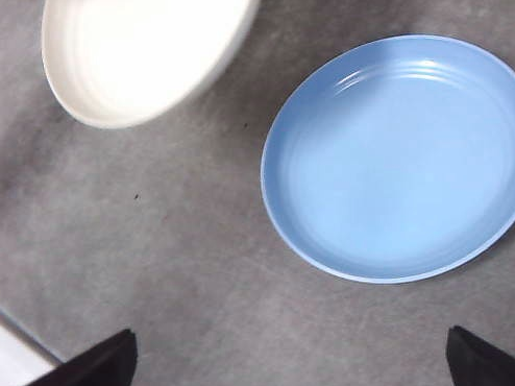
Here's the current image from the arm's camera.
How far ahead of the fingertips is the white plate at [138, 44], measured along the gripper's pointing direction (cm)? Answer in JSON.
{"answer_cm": 27.6}
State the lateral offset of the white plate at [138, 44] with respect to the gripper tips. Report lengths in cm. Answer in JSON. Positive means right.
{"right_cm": -11.5}
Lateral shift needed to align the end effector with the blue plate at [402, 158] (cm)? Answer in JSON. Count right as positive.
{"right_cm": 8.4}
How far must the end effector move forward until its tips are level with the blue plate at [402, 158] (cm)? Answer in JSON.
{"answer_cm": 24.9}
